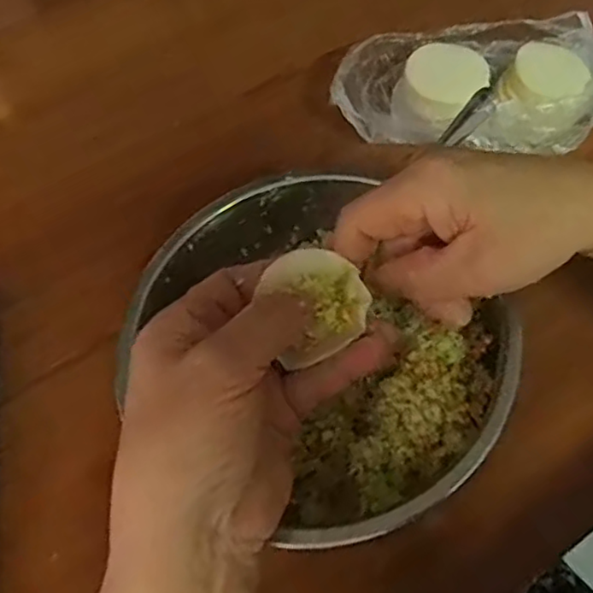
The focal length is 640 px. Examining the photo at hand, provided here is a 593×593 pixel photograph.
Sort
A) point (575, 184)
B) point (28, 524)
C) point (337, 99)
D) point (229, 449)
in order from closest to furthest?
point (229, 449) → point (575, 184) → point (28, 524) → point (337, 99)

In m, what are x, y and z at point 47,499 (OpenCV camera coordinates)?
(-0.132, 0.105, 0.386)

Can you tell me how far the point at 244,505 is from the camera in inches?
9.73

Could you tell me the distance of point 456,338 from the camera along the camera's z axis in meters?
0.32

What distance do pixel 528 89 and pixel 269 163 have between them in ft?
0.66

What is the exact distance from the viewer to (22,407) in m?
0.42

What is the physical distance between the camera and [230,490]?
0.24 m

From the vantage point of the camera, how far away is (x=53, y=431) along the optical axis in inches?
16.10

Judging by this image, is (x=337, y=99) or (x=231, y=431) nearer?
(x=231, y=431)

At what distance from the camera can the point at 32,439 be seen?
0.40 m

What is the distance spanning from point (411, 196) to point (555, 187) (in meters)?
0.06

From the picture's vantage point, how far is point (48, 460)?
1.306 ft

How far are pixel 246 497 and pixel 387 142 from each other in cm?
28.5

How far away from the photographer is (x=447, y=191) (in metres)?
0.26

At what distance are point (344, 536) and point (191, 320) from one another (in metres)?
0.11

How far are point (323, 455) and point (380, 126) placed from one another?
0.793 feet

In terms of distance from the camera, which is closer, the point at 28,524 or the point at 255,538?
the point at 255,538

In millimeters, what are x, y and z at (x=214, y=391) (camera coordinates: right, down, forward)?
(-28, 31, 239)

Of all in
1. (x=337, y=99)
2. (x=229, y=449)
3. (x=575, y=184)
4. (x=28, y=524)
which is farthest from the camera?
(x=337, y=99)

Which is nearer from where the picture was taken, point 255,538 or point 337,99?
point 255,538

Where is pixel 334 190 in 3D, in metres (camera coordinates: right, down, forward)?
(0.023, -0.062, 0.365)

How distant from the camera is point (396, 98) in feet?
1.46
